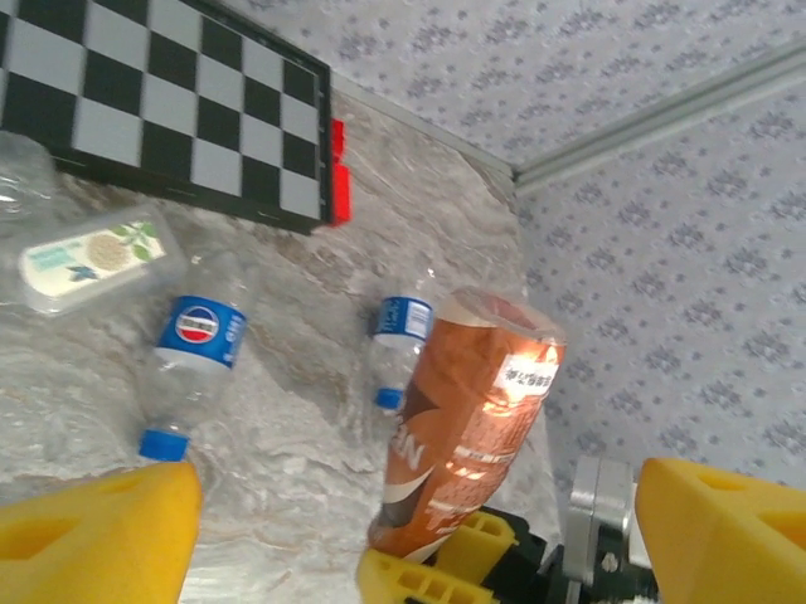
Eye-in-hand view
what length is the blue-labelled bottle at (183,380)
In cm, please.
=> 15.4 cm
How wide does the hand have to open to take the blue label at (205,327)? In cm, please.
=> 5.1 cm
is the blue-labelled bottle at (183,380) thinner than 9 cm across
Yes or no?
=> yes
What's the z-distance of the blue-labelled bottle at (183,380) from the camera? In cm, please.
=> 34.1 cm
